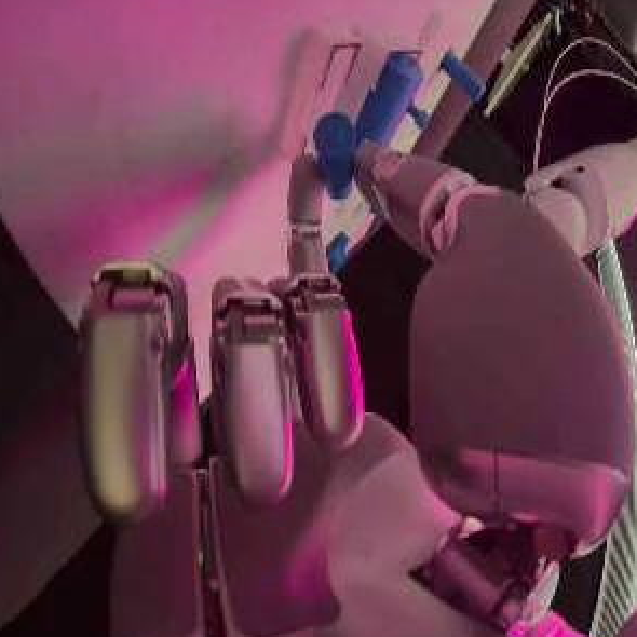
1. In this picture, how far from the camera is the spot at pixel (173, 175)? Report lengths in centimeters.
9.4
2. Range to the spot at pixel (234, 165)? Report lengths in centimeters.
11.6
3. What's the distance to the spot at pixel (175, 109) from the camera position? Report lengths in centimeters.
7.5
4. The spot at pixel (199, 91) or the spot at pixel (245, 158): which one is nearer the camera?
spot at pixel (199, 91)
